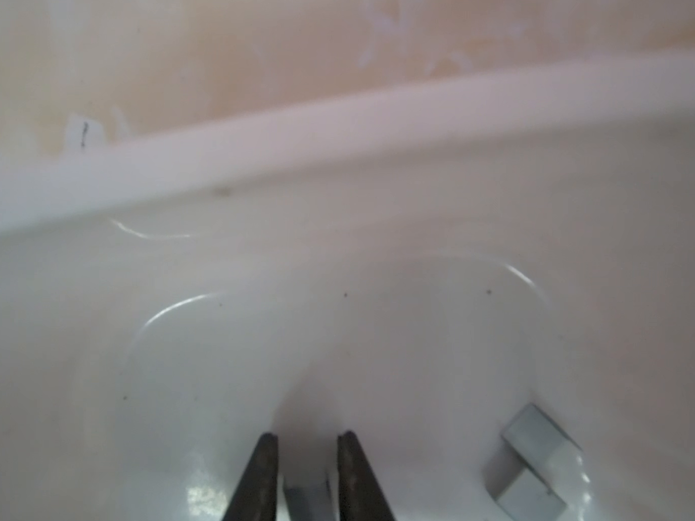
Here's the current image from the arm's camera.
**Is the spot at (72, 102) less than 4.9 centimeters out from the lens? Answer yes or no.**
no

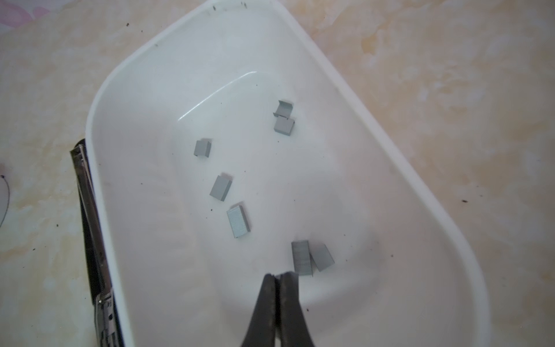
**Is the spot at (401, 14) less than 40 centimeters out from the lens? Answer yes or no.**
yes

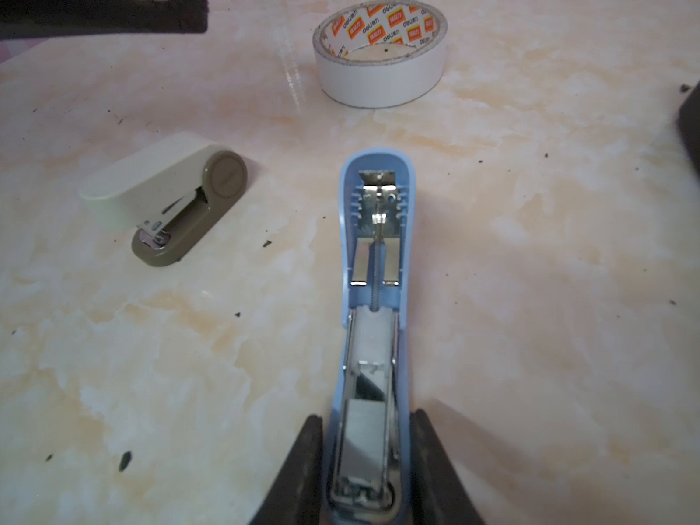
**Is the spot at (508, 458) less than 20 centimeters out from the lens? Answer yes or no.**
yes

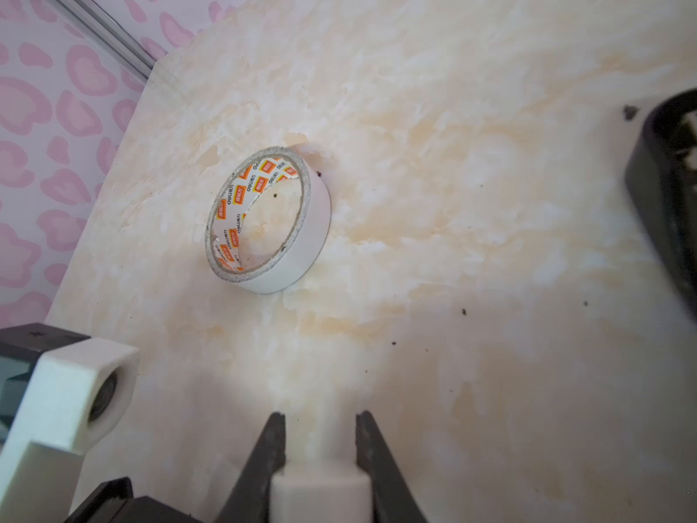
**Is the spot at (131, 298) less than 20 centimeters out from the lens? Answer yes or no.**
no

